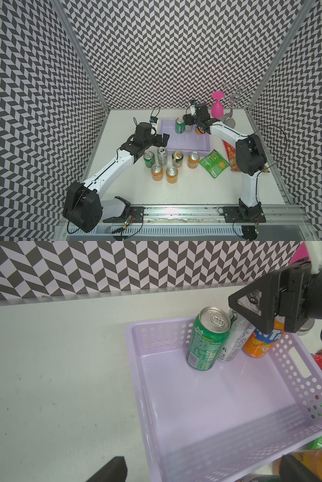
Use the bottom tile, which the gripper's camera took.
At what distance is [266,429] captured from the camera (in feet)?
0.932

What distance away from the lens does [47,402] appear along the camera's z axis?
0.311 m

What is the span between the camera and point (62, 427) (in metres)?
0.290

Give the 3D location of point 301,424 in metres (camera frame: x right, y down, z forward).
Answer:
(0.296, 0.125, 0.287)

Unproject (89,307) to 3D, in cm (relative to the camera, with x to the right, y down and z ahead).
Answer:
(-15.6, -11.4, 42.1)

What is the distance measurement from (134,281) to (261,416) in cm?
43.3

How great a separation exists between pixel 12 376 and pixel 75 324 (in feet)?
0.440

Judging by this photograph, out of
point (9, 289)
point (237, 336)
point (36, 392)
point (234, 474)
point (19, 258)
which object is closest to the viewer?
point (234, 474)

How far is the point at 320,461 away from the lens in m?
0.170

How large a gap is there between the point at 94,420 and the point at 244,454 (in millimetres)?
265

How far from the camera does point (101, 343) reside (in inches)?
14.58

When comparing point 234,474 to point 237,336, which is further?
point 237,336

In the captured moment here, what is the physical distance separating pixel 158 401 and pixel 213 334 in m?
0.153

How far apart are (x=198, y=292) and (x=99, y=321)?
0.936ft

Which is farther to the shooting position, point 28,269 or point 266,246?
point 266,246

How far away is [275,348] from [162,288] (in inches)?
13.63

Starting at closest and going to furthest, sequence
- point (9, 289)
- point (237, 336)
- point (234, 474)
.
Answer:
point (234, 474) < point (237, 336) < point (9, 289)

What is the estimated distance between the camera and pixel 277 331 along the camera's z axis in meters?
0.279

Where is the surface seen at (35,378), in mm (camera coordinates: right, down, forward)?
(-209, 30, 331)

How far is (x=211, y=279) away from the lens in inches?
19.52

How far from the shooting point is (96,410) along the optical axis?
302mm

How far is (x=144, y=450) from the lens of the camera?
0.884 ft

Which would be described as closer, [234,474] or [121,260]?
[234,474]
